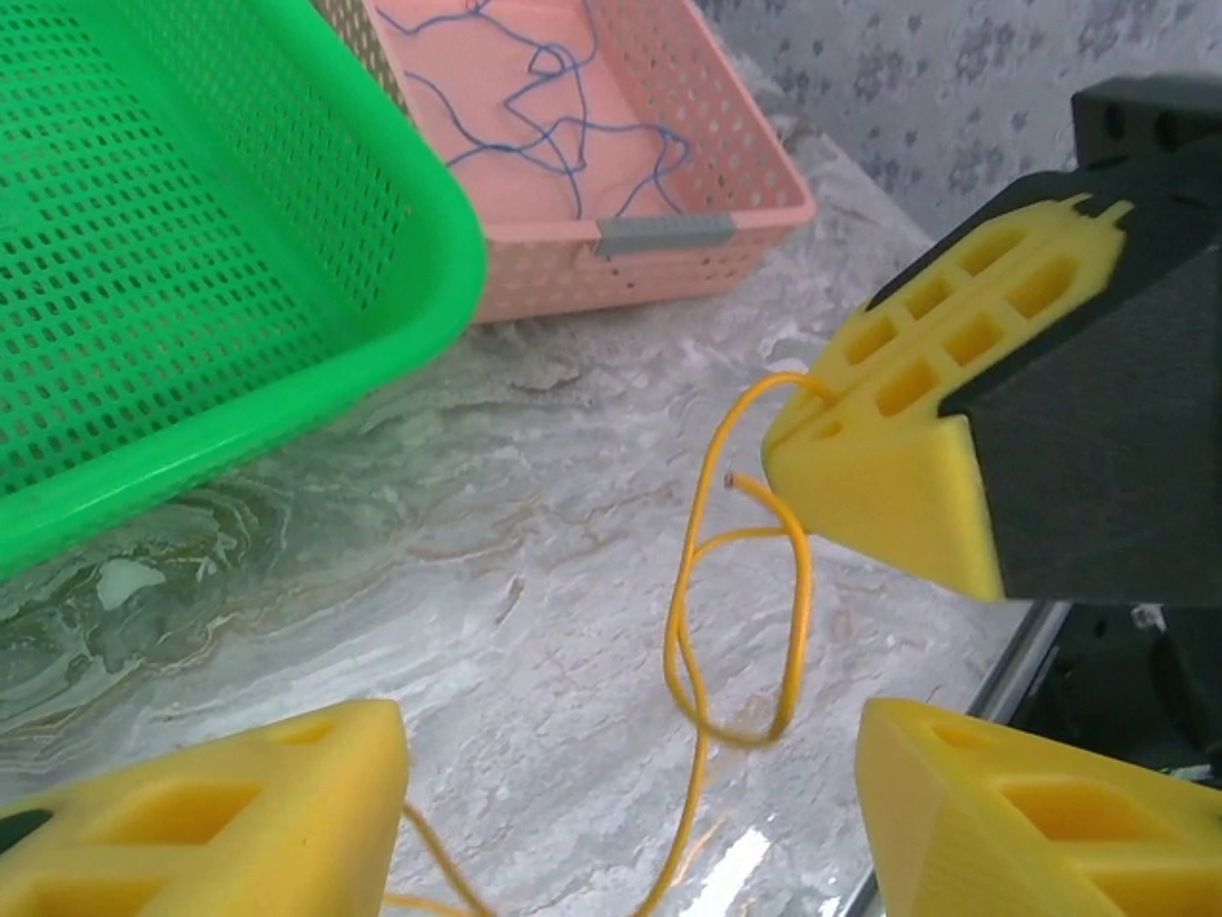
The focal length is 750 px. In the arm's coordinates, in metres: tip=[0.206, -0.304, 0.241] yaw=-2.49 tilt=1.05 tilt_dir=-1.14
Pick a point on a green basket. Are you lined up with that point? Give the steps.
Green basket: at (239, 247)
Spot straight below the gripper: (408, 859)
Error right in the picture ≈ -0.121 m
Error up in the picture ≈ 0.255 m
Picture right, in the arm's axes = (cos(yaw), sin(yaw)) = (cos(-2.49), sin(-2.49)) = (-0.795, -0.606)
Picture up, in the arm's axes = (-sin(yaw), cos(yaw)) = (0.606, -0.795)
Move = error right · picture right + error up · picture up = -0.121 · (-0.795, -0.606) + 0.255 · (0.606, -0.795) = (0.251, -0.129) m
New position = tip + move = (0.206, -0.304) + (0.251, -0.129) = (0.457, -0.433) m
Length of the move = √(0.251² + (-0.129)²) = 0.282 m
Lined up (within 0.02 m)? 0.282 ≥ 0.02, so no
